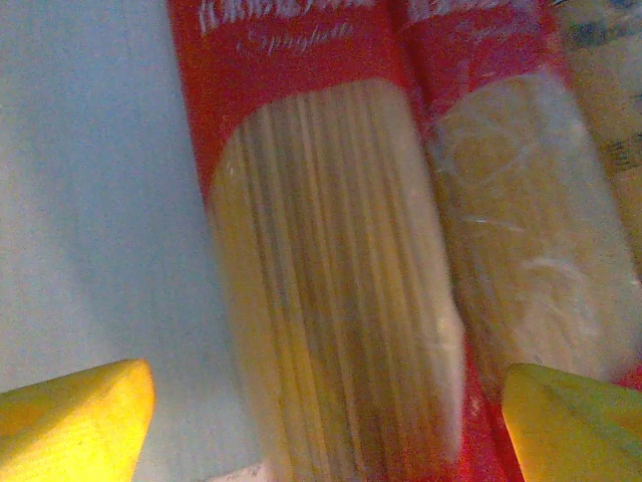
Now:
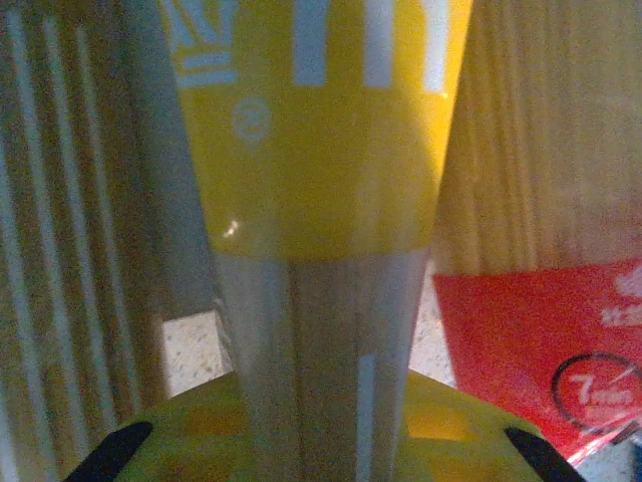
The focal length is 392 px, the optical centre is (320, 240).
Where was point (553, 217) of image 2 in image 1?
[340, 434]
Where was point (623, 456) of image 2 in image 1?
out of view
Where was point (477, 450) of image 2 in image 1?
on the gripper
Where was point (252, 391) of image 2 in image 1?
on the gripper
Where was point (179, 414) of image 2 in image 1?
on the gripper
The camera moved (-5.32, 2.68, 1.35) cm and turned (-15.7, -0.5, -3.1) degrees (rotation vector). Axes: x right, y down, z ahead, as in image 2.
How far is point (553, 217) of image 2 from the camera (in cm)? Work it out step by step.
In image 1: (340, 434)
Lens distortion: small
With the camera's turn undone = (340, 434) rotated by (15.7, 0.5, 3.1) degrees = (335, 314)
Shift in x = 335 - 553 = -218 px
Pixels from centre = 335 - 320 = 15 px
Depth = (focal length × move right - pixels from centre × move ahead) / shift = (392 × (-5.32) - 15 × 1.35) / (-218) = (-2085.44 - 20.25) / (-218) = -2105.69 / (-218) = 9.7 cm
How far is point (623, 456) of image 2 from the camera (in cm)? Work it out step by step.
In image 1: out of view, so can't triangulate
Depth by eye ≈ 23.2 cm
